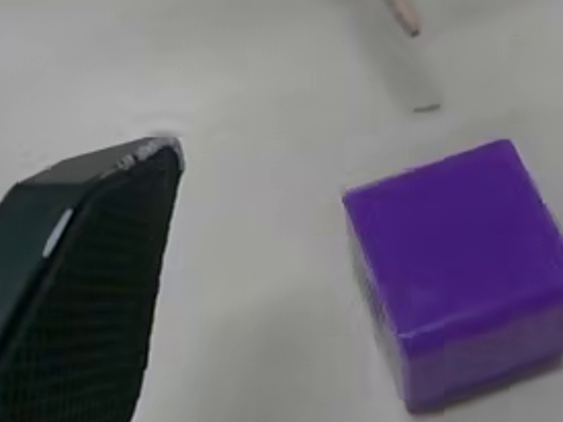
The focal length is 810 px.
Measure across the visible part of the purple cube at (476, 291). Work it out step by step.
Real size: about 3.5 cm
Edge pixels: (430, 164), (508, 378)
Apparent size = sqrt((508 - 430)^2 + (378 - 164)^2) = 228 px
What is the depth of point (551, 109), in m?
0.154
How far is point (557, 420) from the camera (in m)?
0.119
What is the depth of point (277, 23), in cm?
17.4
